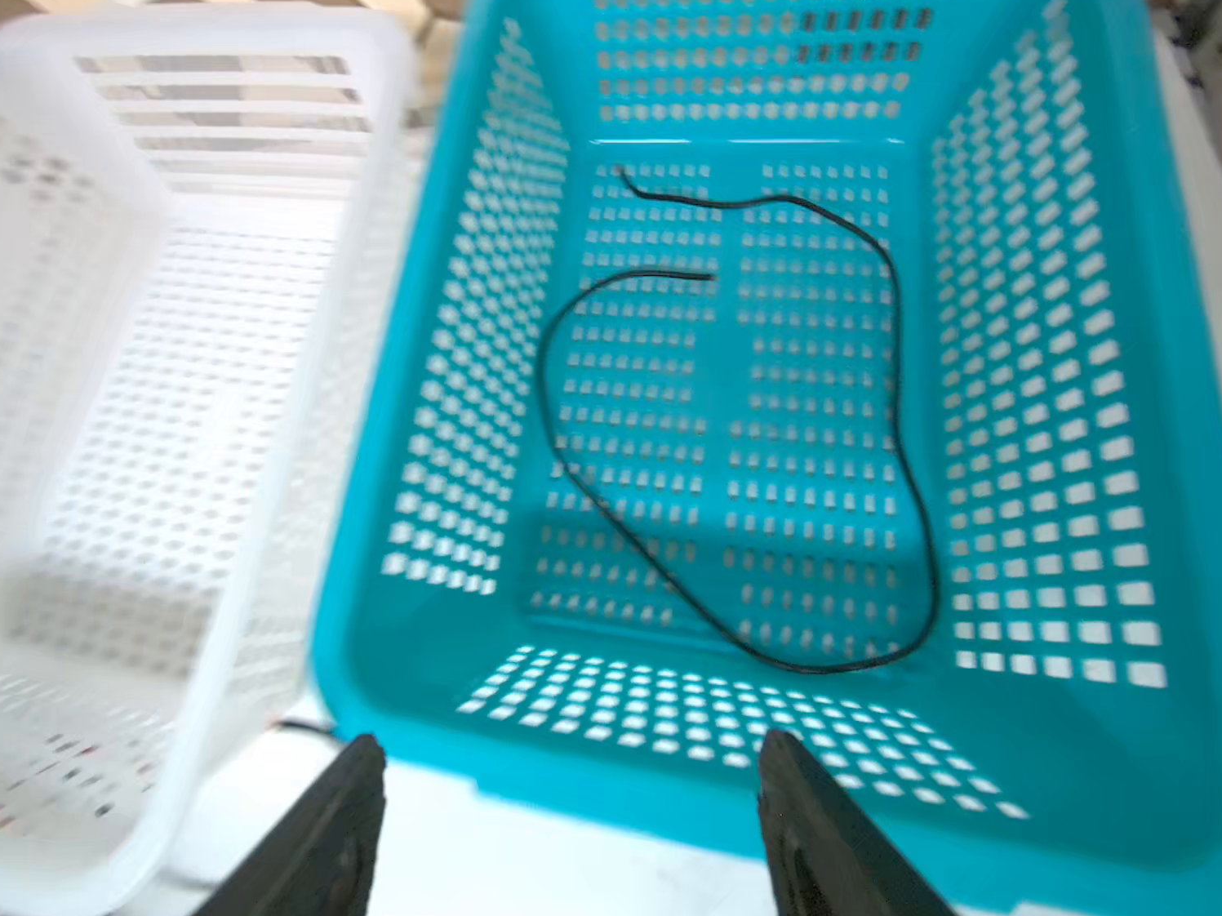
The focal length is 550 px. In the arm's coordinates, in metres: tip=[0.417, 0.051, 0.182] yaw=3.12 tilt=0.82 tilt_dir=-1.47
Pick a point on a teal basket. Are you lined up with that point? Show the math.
Teal basket: at (1202, 485)
Going straight down, the gripper lands at: (600, 719)
Error right in the picture: about 0.170 m
Error up in the picture: about 0.058 m
Picture right, in the arm's axes = (cos(yaw), sin(yaw)) = (cos(3.12), sin(3.12)) = (-1.000, 0.022)
Picture up, in the arm's axes = (-sin(yaw), cos(yaw)) = (-0.022, -1.000)
Move = error right * picture right + error up * picture up = 0.170 * (-1.000, 0.022) + 0.058 * (-0.022, -1.000) = (-0.171, -0.054) m
Goal = tip + move = (0.417, 0.051) + (-0.171, -0.054) = (0.246, -0.003) m
Distance to move = sqrt((-0.171)^2 + (-0.054)^2) = 0.179 m
Lined up (within 0.02 m)? 0.179 >= 0.02, so no
